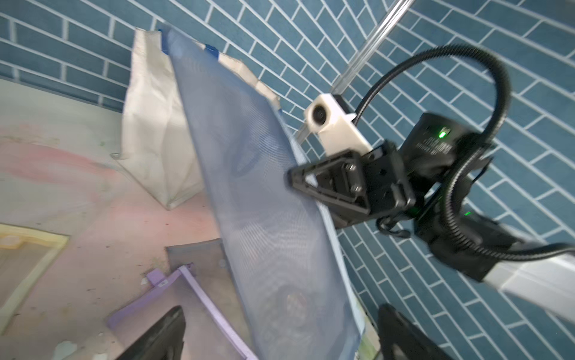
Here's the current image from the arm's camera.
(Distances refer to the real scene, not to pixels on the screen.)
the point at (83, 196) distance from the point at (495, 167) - 84 cm.
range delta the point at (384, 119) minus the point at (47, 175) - 34 cm.
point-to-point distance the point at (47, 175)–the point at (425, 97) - 85 cm.
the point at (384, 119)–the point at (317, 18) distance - 34 cm.
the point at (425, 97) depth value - 58 cm.
